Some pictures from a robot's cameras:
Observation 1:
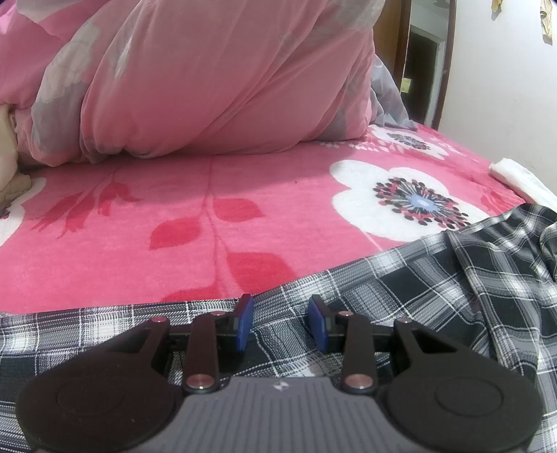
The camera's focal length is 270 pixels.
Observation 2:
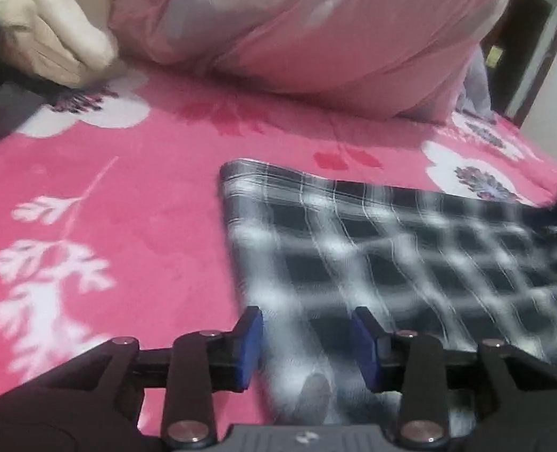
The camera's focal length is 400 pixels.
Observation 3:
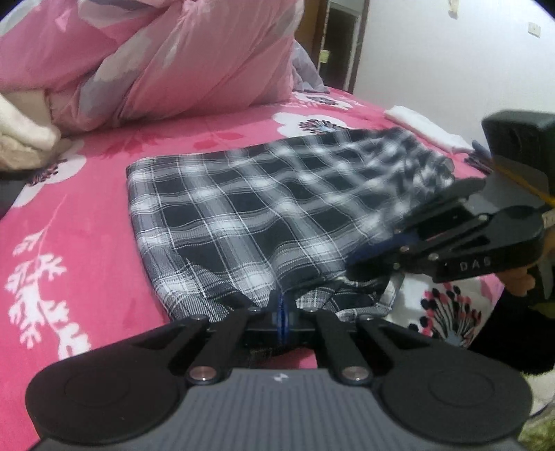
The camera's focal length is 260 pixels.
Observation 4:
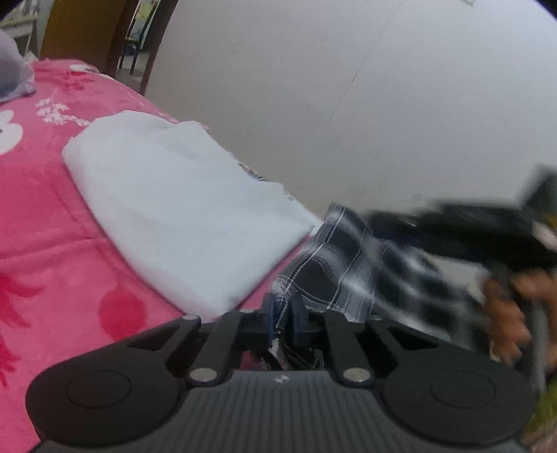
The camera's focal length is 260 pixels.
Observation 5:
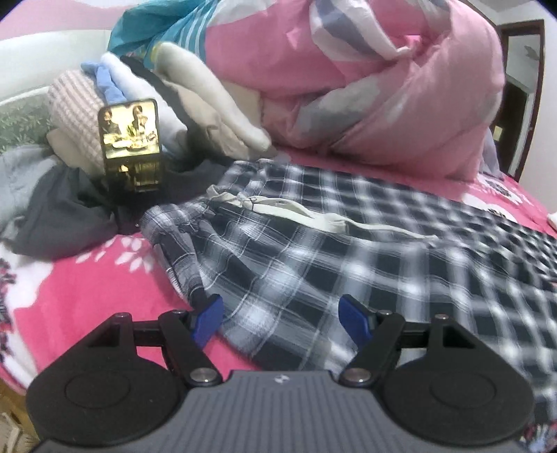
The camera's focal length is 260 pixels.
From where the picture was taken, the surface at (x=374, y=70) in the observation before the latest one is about 787 mm away.
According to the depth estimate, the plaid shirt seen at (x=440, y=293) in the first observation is 161 mm from the camera.
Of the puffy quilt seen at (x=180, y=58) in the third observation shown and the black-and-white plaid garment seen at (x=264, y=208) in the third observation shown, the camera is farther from the puffy quilt.
